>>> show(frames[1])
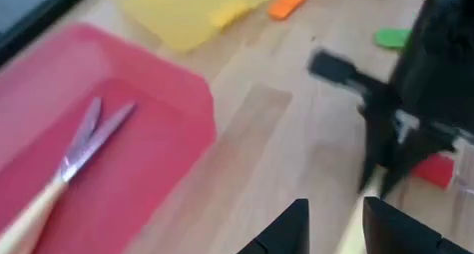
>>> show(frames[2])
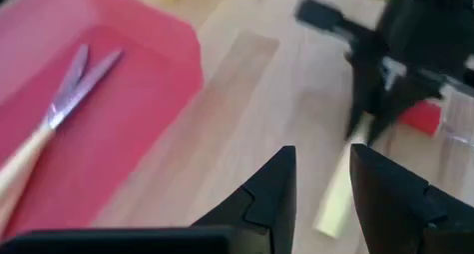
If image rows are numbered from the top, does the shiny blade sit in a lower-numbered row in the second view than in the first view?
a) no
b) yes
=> b)
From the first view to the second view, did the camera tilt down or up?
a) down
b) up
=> a)
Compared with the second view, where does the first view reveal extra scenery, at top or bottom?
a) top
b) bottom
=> a)
